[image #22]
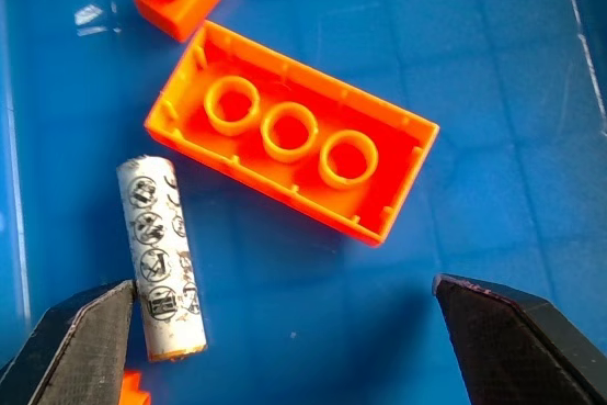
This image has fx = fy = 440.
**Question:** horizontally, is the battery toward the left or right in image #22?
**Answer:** left

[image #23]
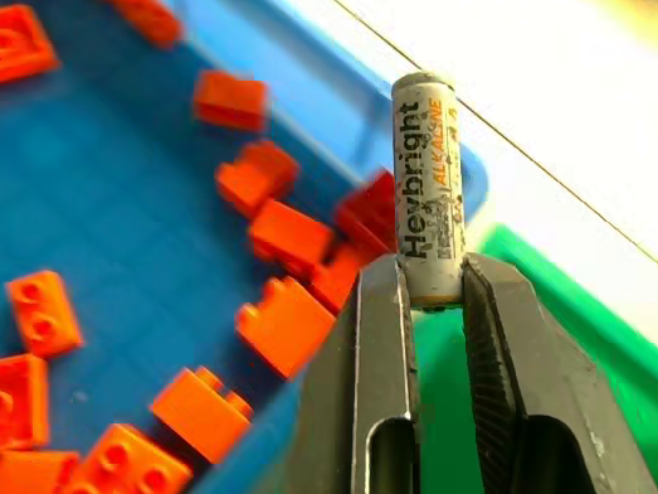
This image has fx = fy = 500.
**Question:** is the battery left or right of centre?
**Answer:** right

